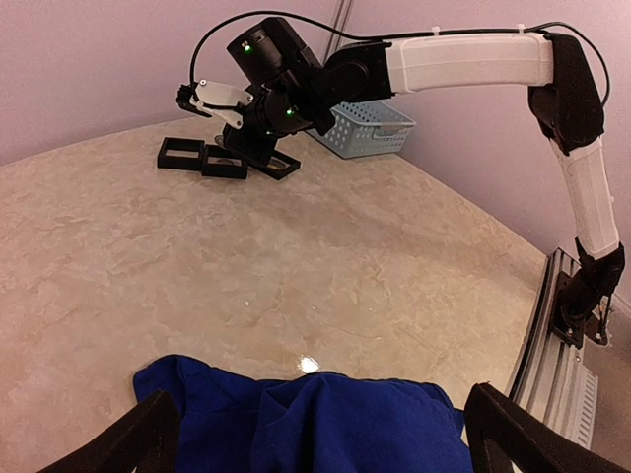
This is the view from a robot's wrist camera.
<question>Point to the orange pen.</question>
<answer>No orange pen visible.</answer>
